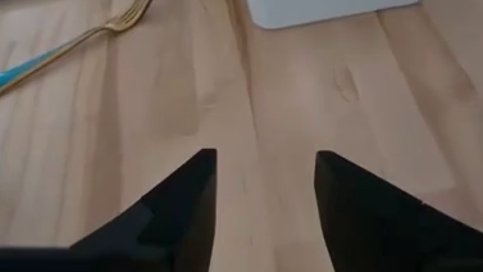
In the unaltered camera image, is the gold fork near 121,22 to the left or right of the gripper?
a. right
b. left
b. left
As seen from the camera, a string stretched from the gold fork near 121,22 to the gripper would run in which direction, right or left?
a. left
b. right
b. right
